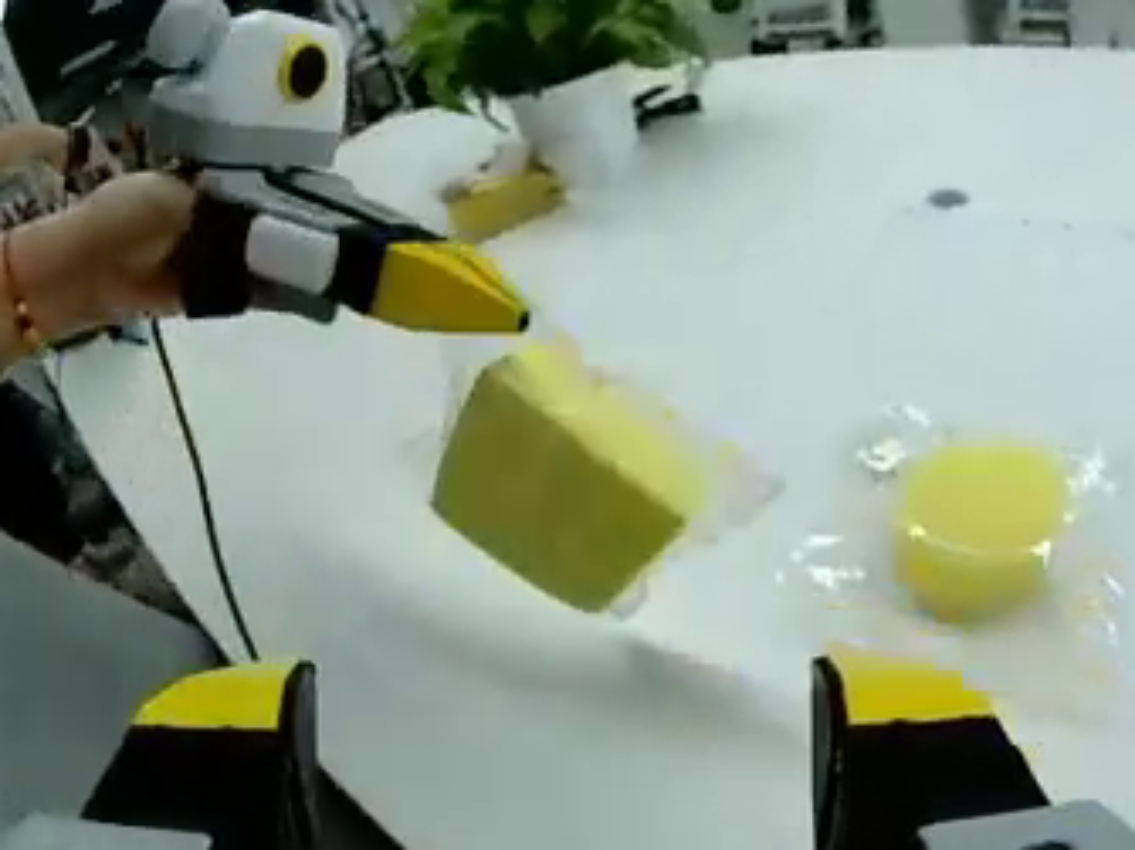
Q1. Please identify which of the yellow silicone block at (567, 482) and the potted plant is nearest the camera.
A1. The yellow silicone block

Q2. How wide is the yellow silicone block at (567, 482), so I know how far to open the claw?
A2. 82 mm

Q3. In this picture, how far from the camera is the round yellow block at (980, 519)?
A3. 245 mm

